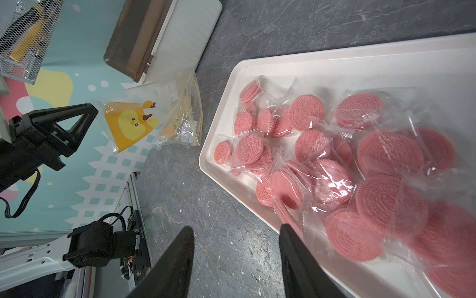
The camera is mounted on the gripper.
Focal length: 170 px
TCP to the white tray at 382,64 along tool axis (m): 0.15
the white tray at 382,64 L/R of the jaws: right
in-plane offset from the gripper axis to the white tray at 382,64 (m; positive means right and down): [0.17, -0.08]
